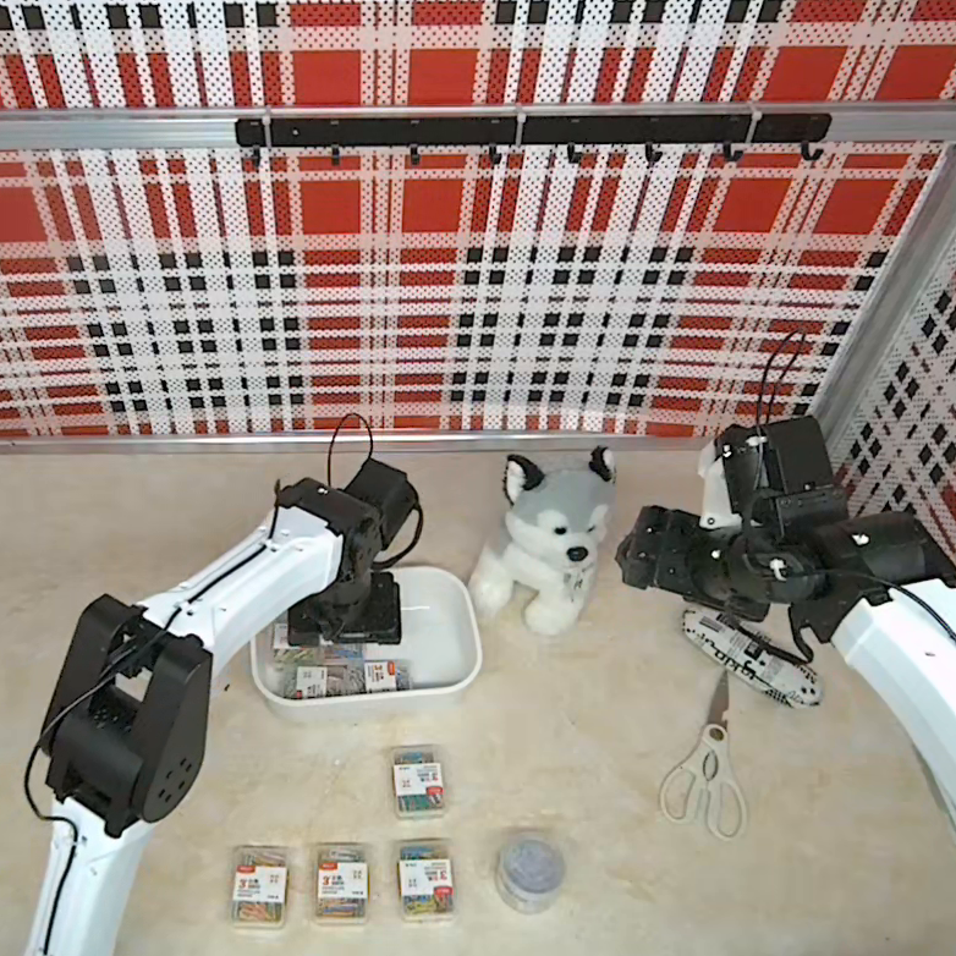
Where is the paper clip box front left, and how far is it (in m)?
(342, 871), 0.847 m
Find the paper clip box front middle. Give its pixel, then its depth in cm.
(263, 872), 84.3 cm
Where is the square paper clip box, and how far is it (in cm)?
(426, 873), 84.4 cm
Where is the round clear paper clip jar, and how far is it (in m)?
(528, 872), 0.842 m
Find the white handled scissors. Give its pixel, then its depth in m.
(710, 778), 0.923 m
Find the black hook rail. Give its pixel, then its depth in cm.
(572, 135), 91.2 cm
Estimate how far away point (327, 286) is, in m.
1.11
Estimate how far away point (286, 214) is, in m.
1.02
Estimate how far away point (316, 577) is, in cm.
68.9
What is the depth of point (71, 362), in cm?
118.6
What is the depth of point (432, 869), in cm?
84.6
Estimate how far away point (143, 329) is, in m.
1.14
